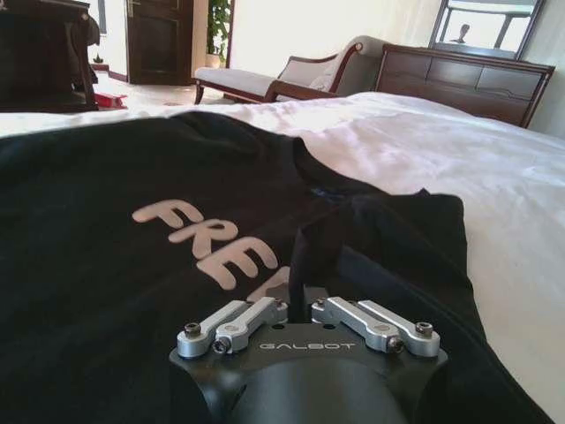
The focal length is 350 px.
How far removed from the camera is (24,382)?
5.62 inches

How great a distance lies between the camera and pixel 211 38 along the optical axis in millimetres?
4898

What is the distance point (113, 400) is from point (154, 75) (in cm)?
496.6

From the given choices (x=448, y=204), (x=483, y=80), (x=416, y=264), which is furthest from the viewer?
(x=483, y=80)

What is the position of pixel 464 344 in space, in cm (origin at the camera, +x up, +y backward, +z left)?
(-6.8, -18.0, -9.8)

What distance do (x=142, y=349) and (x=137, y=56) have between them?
15.845 ft

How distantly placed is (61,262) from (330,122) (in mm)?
567

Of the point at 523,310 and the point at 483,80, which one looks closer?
the point at 523,310

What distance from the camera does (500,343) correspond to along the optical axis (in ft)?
0.718

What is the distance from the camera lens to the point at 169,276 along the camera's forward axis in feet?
0.688

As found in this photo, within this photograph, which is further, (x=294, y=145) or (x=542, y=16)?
(x=542, y=16)

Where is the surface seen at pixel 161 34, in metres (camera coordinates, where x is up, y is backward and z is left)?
(2.278, -4.347, 1.473)

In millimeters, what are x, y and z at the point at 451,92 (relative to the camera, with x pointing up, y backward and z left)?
(899, -2521, -1273)

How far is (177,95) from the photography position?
407.6 cm

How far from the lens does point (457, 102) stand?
251.1 centimetres

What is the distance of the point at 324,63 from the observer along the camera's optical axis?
3.413m

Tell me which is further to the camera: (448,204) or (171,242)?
(448,204)

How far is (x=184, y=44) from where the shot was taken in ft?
15.194

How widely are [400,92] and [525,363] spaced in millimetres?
2850

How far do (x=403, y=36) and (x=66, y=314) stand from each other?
3.518 m

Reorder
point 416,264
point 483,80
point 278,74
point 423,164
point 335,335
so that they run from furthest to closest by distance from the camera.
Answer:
point 278,74, point 483,80, point 423,164, point 416,264, point 335,335

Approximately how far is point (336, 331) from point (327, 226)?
0.137 meters

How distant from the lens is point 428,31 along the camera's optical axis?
114.73 inches
